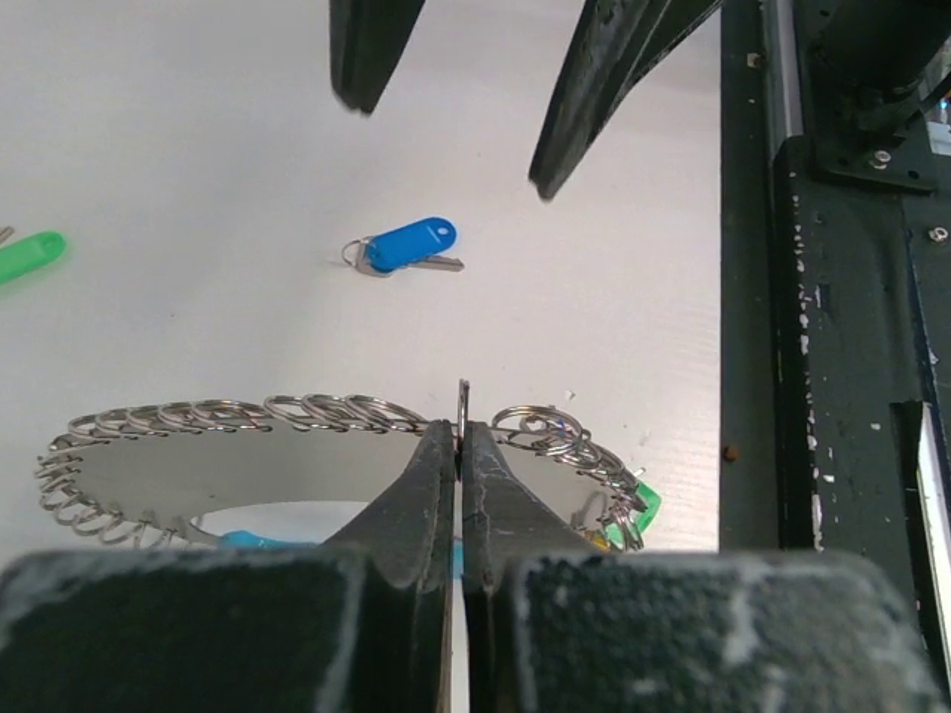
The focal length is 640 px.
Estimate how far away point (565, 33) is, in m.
0.42
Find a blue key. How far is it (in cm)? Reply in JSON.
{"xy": [409, 245], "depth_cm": 32.2}
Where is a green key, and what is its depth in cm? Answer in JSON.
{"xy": [24, 256], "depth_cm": 30.8}
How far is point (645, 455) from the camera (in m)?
0.28
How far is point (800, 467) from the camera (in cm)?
28.8
